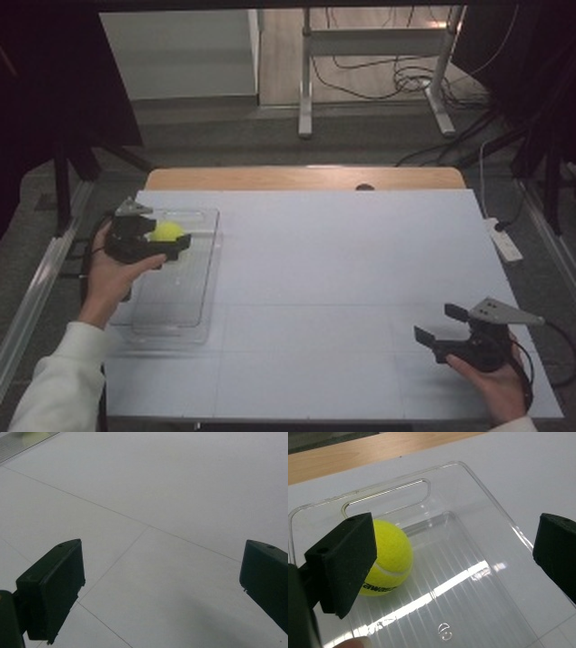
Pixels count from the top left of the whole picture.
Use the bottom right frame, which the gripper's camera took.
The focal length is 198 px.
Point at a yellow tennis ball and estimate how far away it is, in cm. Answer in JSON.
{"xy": [391, 554], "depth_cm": 15.6}
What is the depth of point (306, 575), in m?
0.067
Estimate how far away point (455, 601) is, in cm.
19.5
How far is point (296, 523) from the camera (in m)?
0.221
